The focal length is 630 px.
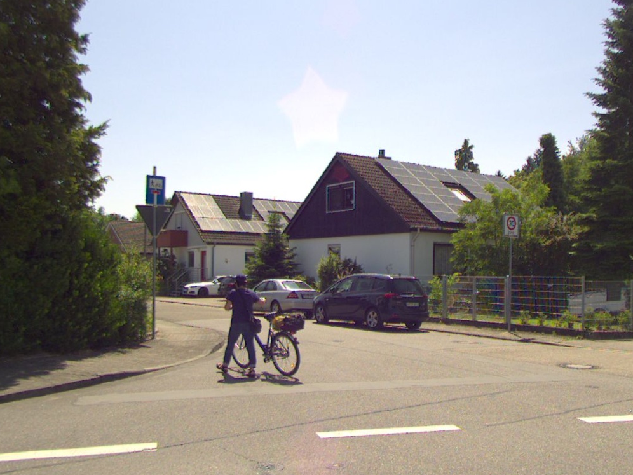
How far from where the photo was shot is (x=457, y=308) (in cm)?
2333

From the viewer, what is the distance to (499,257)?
80.4ft

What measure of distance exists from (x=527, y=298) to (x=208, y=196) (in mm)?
29078

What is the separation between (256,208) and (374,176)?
21201 millimetres

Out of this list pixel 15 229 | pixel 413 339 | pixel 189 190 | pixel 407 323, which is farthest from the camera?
pixel 189 190

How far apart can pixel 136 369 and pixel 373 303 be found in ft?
32.7

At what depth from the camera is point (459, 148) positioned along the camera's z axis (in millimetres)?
49092

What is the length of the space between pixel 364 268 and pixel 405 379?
20.0m

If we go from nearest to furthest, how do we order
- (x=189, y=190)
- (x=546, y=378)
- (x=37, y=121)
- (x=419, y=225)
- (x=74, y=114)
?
1. (x=546, y=378)
2. (x=37, y=121)
3. (x=74, y=114)
4. (x=419, y=225)
5. (x=189, y=190)

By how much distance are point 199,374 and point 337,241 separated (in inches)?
856

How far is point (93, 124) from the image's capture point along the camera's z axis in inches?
436

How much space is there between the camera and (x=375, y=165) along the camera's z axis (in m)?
30.8

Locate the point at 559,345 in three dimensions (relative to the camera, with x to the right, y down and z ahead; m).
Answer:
(5.56, 2.37, 13.98)

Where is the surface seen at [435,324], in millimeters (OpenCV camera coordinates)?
(3634, 2552, 18901)

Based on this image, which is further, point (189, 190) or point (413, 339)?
point (189, 190)

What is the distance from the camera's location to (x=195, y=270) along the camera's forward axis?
147ft

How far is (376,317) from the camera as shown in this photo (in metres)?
18.5

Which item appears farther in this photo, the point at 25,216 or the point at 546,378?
the point at 25,216

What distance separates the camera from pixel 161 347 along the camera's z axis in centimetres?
1211

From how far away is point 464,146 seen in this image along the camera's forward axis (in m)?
48.9

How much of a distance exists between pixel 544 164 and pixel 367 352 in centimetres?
4250

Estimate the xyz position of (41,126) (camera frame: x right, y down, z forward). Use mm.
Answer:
(-4588, -1766, 10759)

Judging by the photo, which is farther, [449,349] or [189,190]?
[189,190]
